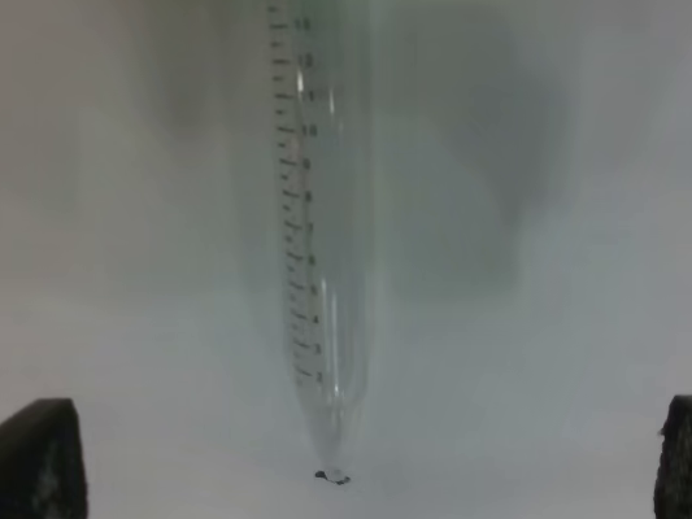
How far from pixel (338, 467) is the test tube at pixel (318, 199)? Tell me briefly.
I'd say 6.5 centimetres.
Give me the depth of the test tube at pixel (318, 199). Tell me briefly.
Around 16.9 centimetres.
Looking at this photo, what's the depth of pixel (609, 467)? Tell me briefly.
That's 18.4 centimetres.
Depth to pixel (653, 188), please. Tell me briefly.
It's 16.7 centimetres away.
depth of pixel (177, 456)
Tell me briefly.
The camera is 18.6 centimetres from pixel (177, 456).
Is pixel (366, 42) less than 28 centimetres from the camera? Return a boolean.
true
